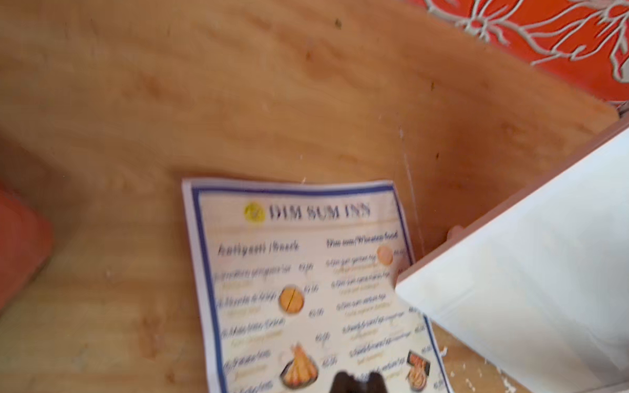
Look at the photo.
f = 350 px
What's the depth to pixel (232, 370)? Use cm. 26.5
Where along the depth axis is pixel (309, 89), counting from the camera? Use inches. 14.9
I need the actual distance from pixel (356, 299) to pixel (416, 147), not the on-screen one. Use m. 0.188
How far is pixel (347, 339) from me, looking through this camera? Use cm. 30.1
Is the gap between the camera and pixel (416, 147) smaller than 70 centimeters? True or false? true
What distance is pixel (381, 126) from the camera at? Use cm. 39.8
